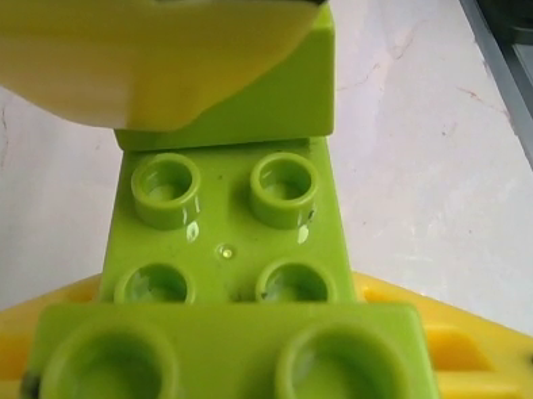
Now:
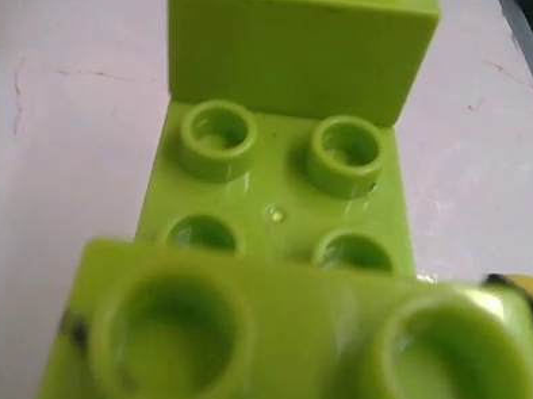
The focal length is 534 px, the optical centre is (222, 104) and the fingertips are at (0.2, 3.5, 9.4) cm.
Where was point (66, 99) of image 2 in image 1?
[52, 132]
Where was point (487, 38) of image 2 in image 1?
[461, 66]
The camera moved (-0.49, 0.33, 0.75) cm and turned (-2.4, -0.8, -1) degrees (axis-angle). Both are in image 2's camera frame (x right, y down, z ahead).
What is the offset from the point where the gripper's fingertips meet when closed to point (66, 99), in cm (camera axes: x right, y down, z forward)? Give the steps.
In image 1: (52, 132)
Lens distortion: small
Corrected for the turn = (52, 132) rotated by (2.4, 0.8, 1) degrees = (60, 107)
Parallax in y = 107 - 99 = 8 px, too small to triangulate
Depth by eye ≈ 21.8 cm
Right of the camera = (x - centre x) · depth / focal length = (66 - 222) · 21.8 / 534 = -6.4 cm
Down from the camera = (y - centre y) · depth / focal length = (99 - 104) · 21.8 / 534 = -0.2 cm
From the fingertips = (right, down, depth) - fingertips = (-6.4, -0.2, 21.8) - (0.2, 3.5, 9.4) = (-6.6, -3.7, 12.4) cm
Would closing now pinch that exact spot? no
